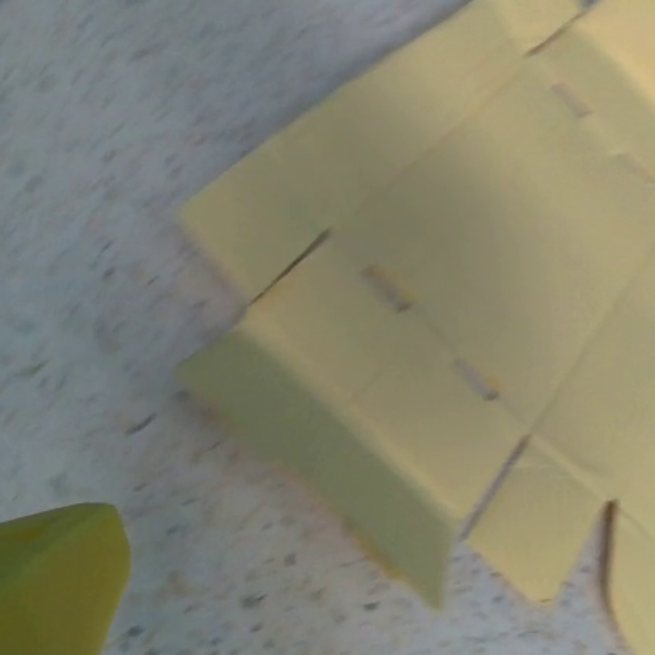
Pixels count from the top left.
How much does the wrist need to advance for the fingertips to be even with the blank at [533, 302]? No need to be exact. Counting only the direction the gripper points, the blank at [533, 302] is ahead of the jaw tips by 150 mm.
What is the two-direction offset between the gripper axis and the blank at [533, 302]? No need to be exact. To center the blank at [533, 302] on the tool axis, the gripper moves 46 mm right and 32 mm down.
